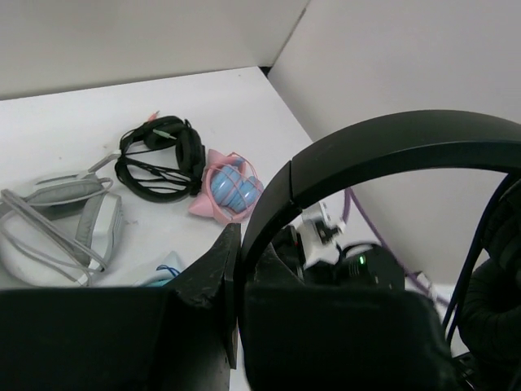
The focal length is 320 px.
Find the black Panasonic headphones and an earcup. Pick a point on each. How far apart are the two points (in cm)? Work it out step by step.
Black Panasonic headphones: pixel (165, 132), depth ≈ 61.6 cm
Earcup: pixel (489, 325), depth ≈ 13.9 cm
Offset across the image ≈ 33.8 cm
Depth offset = 61.6 - 13.9 = 47.7 cm
Straight-line distance = √(offset across the image² + depth offset²) = √(33.8² + 47.7²) = 58.5 cm
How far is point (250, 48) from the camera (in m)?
0.864
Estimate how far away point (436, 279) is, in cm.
84.6
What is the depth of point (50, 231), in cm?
45.3
